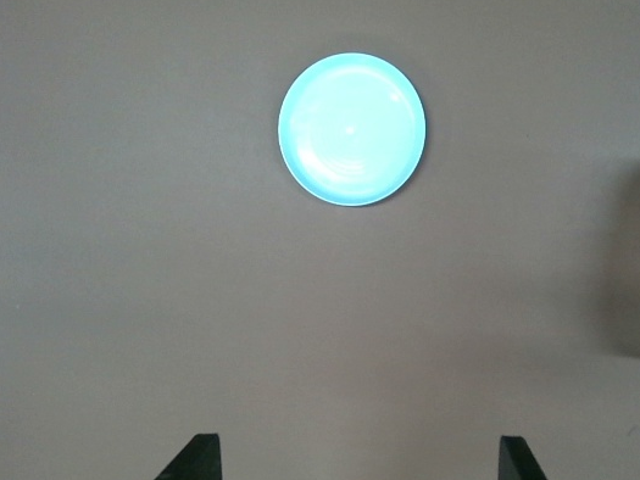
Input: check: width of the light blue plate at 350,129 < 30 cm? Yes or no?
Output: Yes.
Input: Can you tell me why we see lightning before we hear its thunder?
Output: Light travels much faster than sound, so the flash reaches us first.
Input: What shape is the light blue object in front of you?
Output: Round, like a disc
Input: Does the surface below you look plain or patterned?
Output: Plain, with no clear pattern
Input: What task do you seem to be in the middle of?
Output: I seem to be moving my open gripper toward a plate, perhaps to pick it up.
